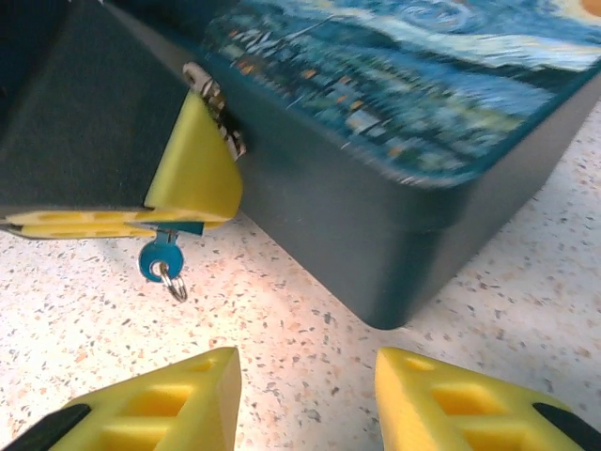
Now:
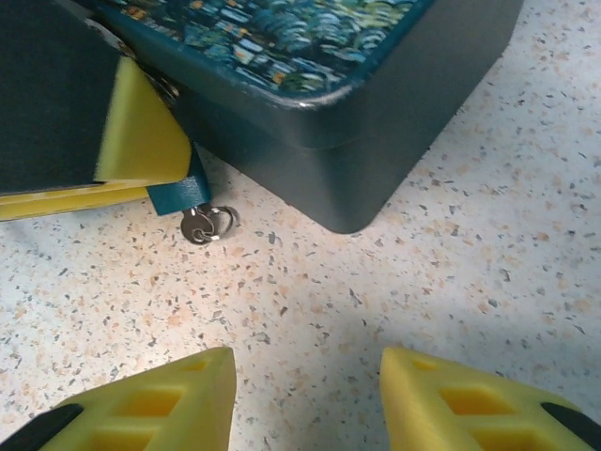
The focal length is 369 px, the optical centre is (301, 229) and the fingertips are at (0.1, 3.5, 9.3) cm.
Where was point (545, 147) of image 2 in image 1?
[585, 266]
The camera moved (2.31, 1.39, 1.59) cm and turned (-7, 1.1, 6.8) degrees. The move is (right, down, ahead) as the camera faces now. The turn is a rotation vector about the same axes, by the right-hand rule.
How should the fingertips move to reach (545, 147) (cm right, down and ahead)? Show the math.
Match in image 1: (585, 266)
Lens distortion: small
Corrected for the turn = (585, 266) rotated by (7, -1.1, -6.8) degrees = (574, 188)
Parallax in y = 188 - 147 = 41 px
Pixels from centre = 188 - 229 = -41 px
Depth = (focal length * move down - pixels from centre * move ahead) / parallax = (369 * 1.39 - (-41) * 1.59) / 41 = (512.91 - (-65.19)) / 41 = 578.1 / 41 = 14.1 cm
Right of the camera = (x - centre x) * depth / focal length = (545 - 301) * 14.1 / 369 = 9.3 cm
Down from the camera = (y - centre y) * depth / focal length = (147 - 229) * 14.1 / 369 = -3.1 cm
Offset = (right, down, depth) - fingertips = (9.3, -3.1, 14.1) - (0.1, 3.5, 9.3) = (9.2, -6.6, 4.8) cm
If I closed now, would that point be between the fingertips? no
